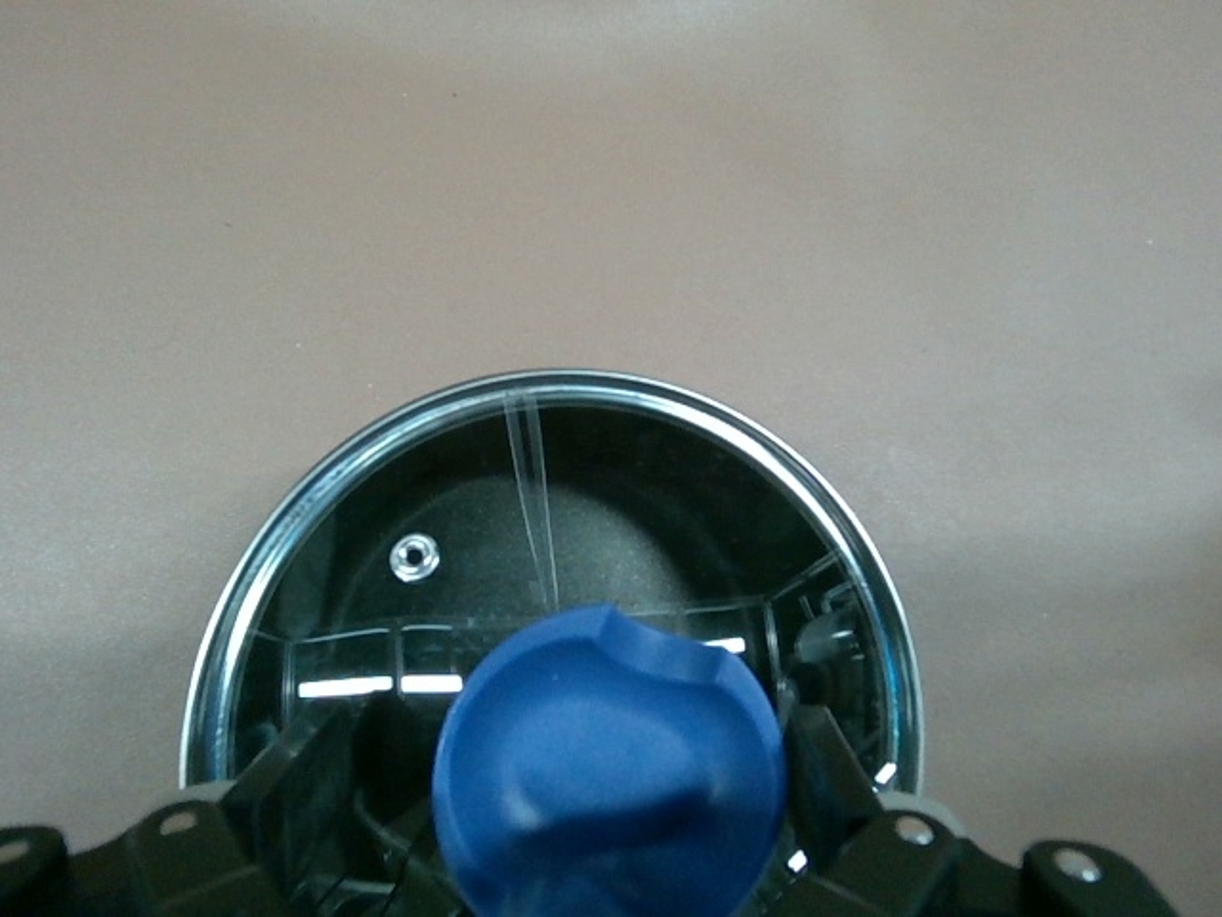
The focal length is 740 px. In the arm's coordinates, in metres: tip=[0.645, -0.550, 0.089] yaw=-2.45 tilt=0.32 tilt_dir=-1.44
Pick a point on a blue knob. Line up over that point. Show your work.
Blue knob: pixel (610, 768)
Spot straight below the gripper: (570, 746)
Offset right in the image ≈ 0.003 m
Offset up in the image ≈ 0.003 m
Image right, in the arm's axes = (cos(yaw), sin(yaw)) = (cos(-2.45), sin(-2.45)) = (-0.770, -0.638)
Image up, in the arm's axes = (-sin(yaw), cos(yaw)) = (0.638, -0.770)
Move = offset right * image right + offset up * image up = 0.003 * (-0.770, -0.638) + 0.003 * (0.638, -0.770) = (0.000, -0.004) m
Goal = tip + move = (0.645, -0.550) + (0.000, -0.004) = (0.645, -0.554) m
Distance to move = sqrt(0.000^2 + (-0.004)^2) = 0.004 m
Lined up to begin with (within 0.02 m)? 0.004 < 0.02, so yes
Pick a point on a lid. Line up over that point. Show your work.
Lid: pixel (631, 495)
Spot straight below the gripper: (570, 746)
Offset right in the image ≈ 0.027 m
Offset up in the image ≈ 0.066 m
Image right, in the arm's axes = (cos(yaw), sin(yaw)) = (cos(-2.45), sin(-2.45)) = (-0.770, -0.638)
Image up, in the arm's axes = (-sin(yaw), cos(yaw)) = (0.638, -0.770)
Move = offset right * image right + offset up * image up = 0.027 * (-0.770, -0.638) + 0.066 * (0.638, -0.770) = (0.021, -0.068) m
Goal = tip + move = (0.645, -0.550) + (0.021, -0.068) = (0.666, -0.618) m
Distance to move = sqrt(0.021^2 + (-0.068)^2) = 0.071 m
Lined up to begin with (within 0.02 m)? 0.071 >= 0.02, so no
